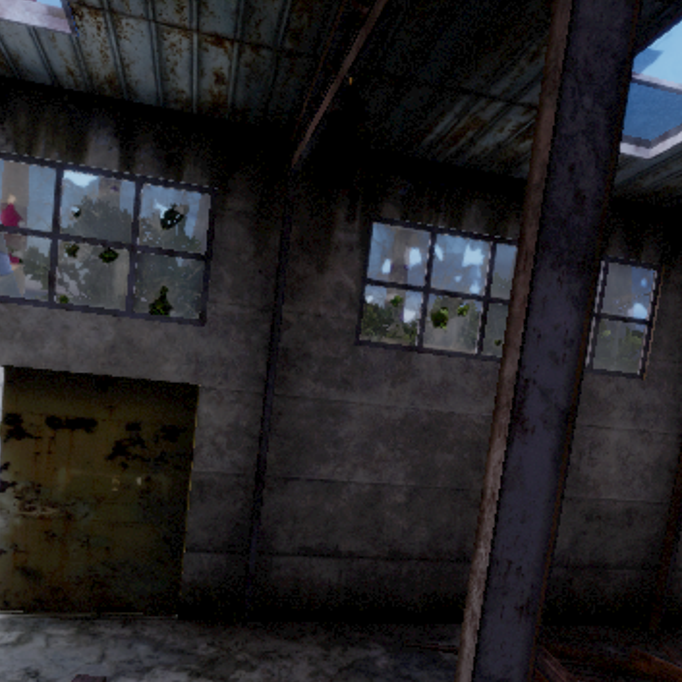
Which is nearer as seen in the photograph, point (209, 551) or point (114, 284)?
point (209, 551)

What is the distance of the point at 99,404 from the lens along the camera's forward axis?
9.57 meters

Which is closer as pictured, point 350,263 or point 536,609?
point 536,609

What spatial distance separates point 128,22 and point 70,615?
8405 mm

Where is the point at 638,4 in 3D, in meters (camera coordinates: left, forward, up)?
(-0.95, 2.15, 1.06)

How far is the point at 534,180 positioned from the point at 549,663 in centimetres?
493

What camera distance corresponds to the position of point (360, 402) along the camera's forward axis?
1028cm

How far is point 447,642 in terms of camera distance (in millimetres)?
9944

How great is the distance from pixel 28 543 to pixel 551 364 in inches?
380

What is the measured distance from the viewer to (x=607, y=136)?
2.15 meters

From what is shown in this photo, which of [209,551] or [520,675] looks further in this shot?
[209,551]

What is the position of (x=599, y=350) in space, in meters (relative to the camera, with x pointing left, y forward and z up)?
(-13.62, 32.86, -0.70)

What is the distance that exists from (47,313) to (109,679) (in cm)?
524

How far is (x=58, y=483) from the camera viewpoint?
30.9 feet

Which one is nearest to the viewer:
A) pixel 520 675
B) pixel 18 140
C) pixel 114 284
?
pixel 520 675

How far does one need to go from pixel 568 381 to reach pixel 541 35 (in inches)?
242

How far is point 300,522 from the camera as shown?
33.0 ft

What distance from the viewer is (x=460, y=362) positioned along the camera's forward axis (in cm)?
1067

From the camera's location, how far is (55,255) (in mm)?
9299

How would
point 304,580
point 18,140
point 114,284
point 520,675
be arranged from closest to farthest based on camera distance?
1. point 520,675
2. point 18,140
3. point 304,580
4. point 114,284

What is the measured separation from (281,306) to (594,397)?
5.96 metres

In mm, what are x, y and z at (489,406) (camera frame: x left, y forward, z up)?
(-2602, 10801, -1206)

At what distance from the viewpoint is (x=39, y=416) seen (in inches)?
369
